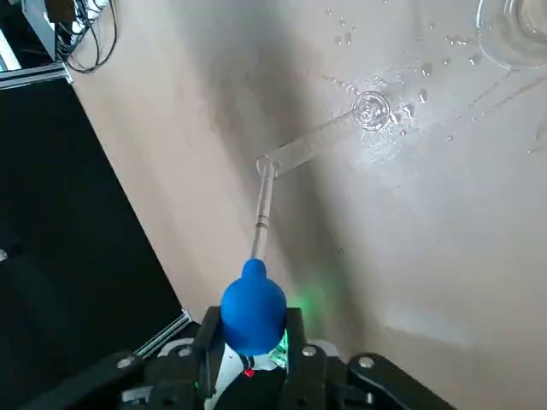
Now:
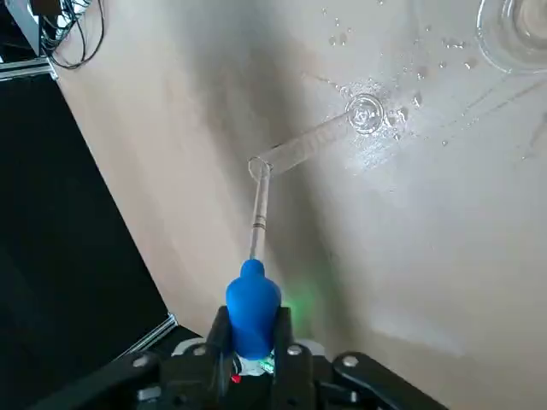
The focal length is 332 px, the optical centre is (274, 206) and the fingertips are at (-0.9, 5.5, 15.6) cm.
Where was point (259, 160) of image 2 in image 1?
[266, 158]
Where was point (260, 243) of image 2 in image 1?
[262, 242]
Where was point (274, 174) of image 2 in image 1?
[281, 173]
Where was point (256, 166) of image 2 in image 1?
[262, 166]
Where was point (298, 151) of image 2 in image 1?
[305, 149]
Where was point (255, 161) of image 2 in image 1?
[262, 160]
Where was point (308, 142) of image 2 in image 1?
[314, 140]
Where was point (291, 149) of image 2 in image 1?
[297, 148]
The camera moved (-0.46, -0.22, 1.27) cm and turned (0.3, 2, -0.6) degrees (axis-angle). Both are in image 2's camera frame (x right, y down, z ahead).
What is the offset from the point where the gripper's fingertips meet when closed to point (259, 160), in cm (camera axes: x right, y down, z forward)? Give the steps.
In image 1: (266, 158)
Lens distortion: small
Corrected for the turn = (266, 158) rotated by (-0.3, -2, 0.6) degrees = (255, 160)
Shift in x = 255 - 259 = -4 px, too small to triangulate
Depth ≈ 34.5 cm
Right of the camera = (x - centre x) × depth / focal length = (259 - 274) × 34.5 / 332 = -1.6 cm
Down from the camera = (y - centre y) × depth / focal length = (160 - 206) × 34.5 / 332 = -4.8 cm
From the fingertips = (right, down, depth) - fingertips = (-1.6, -4.8, 34.5) - (-0.9, 5.5, 15.6) = (-0.7, -10.3, 18.9) cm
Between the fingers? no
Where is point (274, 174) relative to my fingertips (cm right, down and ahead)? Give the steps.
In image 1: (281, 173)
Lens distortion: small
Corrected for the turn = (281, 173) rotated by (-0.3, -2, 0.6) degrees = (270, 175)
Shift in x = 270 - 274 = -4 px, too small to triangulate
Depth ≈ 34.6 cm
Right of the camera = (x - centre x) × depth / focal length = (274 - 274) × 34.6 / 332 = 0.0 cm
Down from the camera = (y - centre y) × depth / focal length = (174 - 206) × 34.6 / 332 = -3.3 cm
From the fingertips = (right, down, depth) - fingertips = (0.0, -3.3, 34.6) - (-0.9, 5.5, 15.6) = (0.9, -8.8, 19.0) cm
Between the fingers? no
